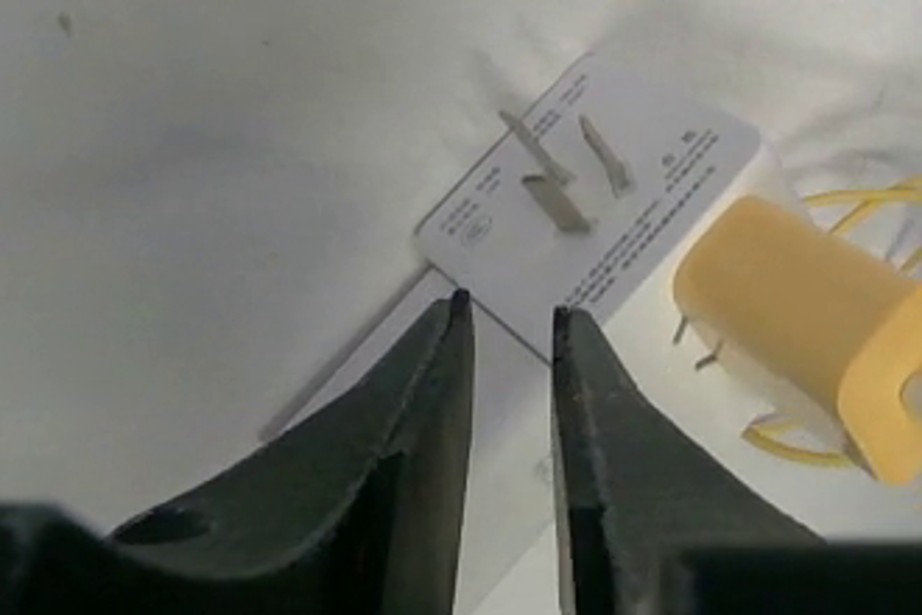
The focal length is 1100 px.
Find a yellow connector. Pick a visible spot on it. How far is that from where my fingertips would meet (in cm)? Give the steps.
Where the fingertips would meet: pixel (511, 327), depth ≈ 14.9 cm
Yellow connector: pixel (797, 300), depth ≈ 18.8 cm
Ahead = object depth − fingertip depth = 18.8 − 14.9 = 3.9 cm
Right of the fingertips ≈ 4.8 cm
Down from the fingertips ≈ 0.0 cm
Distance = √(ahead² + right² + down²) = √(3.9² + 4.8² + 0.0²) = 6.2 cm
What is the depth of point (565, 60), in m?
0.25
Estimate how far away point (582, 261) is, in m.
0.21
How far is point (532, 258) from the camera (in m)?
0.22
